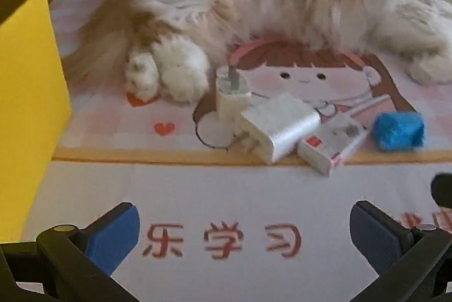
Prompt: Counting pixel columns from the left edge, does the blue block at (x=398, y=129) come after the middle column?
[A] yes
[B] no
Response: A

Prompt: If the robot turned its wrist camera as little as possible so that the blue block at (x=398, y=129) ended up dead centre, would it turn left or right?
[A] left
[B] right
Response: B

